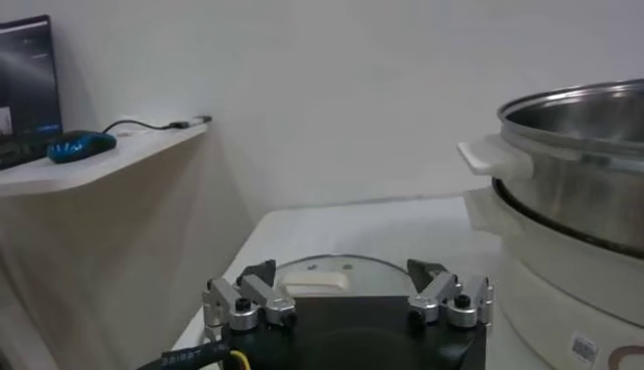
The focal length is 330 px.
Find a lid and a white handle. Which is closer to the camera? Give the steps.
Lid: pixel (314, 281), depth: about 38.6 cm
White handle: pixel (495, 160), depth: about 27.3 cm
Comparison: 27.3 < 38.6
Closer: white handle
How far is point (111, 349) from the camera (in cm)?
103.0
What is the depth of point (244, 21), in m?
0.62
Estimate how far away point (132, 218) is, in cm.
83.0
